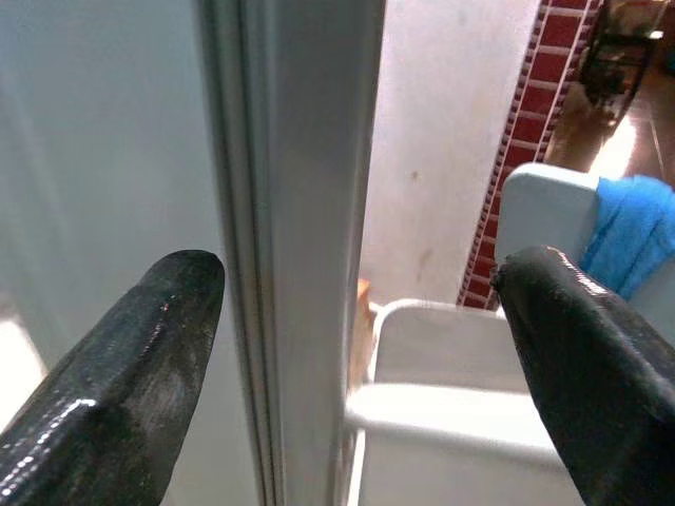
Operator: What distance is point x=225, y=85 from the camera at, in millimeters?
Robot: Around 92 millimeters.
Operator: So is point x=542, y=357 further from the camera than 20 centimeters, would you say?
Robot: No.
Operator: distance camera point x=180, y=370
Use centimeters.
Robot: Around 7.1 centimeters.
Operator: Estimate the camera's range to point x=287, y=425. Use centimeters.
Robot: Around 16.0 centimeters.
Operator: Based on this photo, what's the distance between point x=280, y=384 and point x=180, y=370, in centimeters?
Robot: Around 8.1 centimeters.
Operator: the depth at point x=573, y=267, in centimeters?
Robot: Around 8.4 centimeters.
